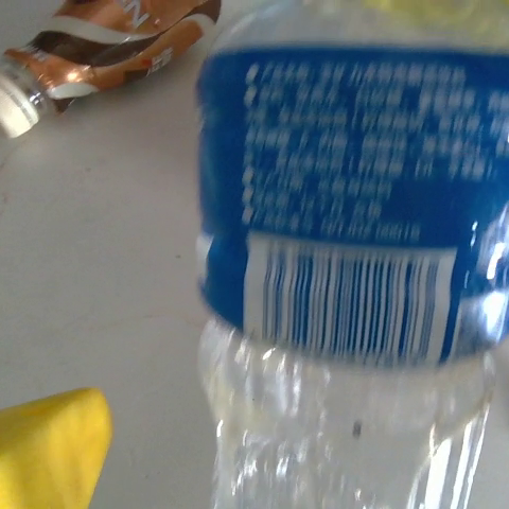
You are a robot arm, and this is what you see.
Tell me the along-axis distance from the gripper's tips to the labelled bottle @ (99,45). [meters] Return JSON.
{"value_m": 0.186}
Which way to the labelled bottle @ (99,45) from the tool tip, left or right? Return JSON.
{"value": "left"}
